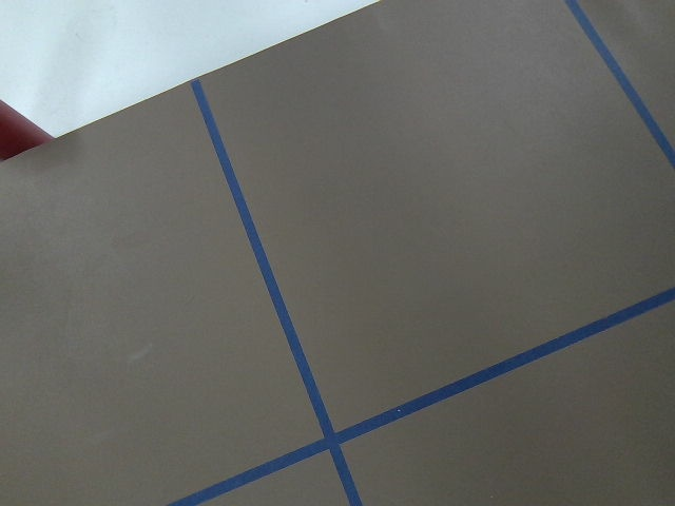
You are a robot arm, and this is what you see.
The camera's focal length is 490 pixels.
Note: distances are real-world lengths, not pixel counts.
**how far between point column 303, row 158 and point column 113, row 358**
274 mm

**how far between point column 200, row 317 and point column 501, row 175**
327 mm

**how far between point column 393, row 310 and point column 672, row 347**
248 mm

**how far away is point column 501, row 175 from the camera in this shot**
482 mm

